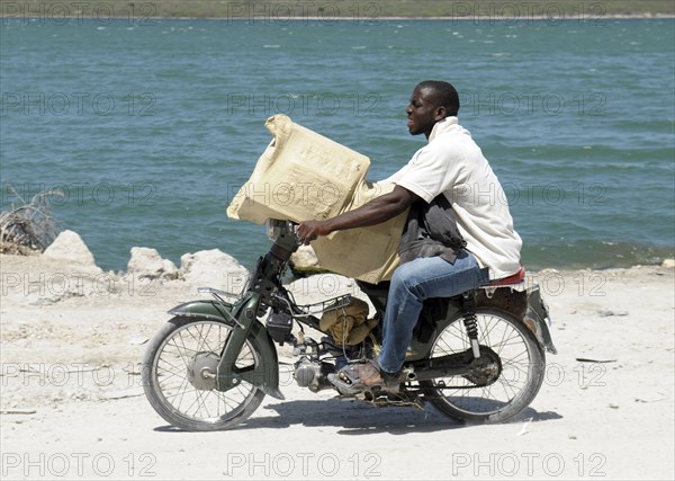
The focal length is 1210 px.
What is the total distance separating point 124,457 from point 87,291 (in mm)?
4220

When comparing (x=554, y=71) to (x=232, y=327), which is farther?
(x=554, y=71)

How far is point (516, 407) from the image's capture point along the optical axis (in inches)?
286

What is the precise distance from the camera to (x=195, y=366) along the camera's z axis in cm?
703

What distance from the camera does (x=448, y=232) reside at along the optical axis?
21.4ft

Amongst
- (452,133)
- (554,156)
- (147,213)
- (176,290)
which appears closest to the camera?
(452,133)

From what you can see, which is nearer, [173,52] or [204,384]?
[204,384]

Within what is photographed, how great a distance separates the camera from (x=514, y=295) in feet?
23.1

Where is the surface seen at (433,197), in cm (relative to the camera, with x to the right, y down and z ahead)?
(52, -23, 648)

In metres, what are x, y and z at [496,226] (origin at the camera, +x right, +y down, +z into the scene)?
(0.87, -0.07, 6.64)

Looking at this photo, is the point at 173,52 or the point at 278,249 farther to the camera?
the point at 173,52

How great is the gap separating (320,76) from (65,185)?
23941mm

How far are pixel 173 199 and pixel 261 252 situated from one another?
470 centimetres

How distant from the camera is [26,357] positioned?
880 cm

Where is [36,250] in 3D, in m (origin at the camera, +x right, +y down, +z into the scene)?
(-3.44, 0.12, 13.85)

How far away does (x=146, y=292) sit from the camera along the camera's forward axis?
10.9m

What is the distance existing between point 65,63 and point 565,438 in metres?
46.0

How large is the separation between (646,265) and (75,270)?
24.8 feet

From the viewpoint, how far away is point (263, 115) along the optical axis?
104ft

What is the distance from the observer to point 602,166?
24062 mm

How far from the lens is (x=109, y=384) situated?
8.20 m

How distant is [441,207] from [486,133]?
21.9 meters

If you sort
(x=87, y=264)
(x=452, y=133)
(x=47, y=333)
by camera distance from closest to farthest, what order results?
1. (x=452, y=133)
2. (x=47, y=333)
3. (x=87, y=264)
